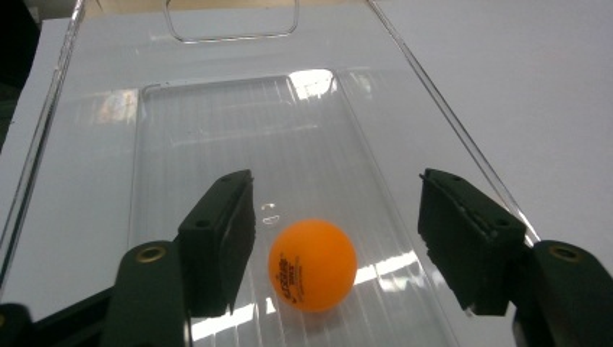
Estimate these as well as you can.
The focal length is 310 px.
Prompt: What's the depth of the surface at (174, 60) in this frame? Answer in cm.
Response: 25.1 centimeters from the camera.

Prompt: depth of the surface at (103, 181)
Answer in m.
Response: Approximately 0.186 meters.

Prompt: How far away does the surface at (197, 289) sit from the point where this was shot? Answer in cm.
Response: That's 6.8 centimeters.

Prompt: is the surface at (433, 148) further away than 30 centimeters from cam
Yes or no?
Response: No

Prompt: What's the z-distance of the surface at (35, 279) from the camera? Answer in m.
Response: It's about 0.153 meters away.

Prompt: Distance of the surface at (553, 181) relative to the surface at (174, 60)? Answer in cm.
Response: 29.5 centimeters

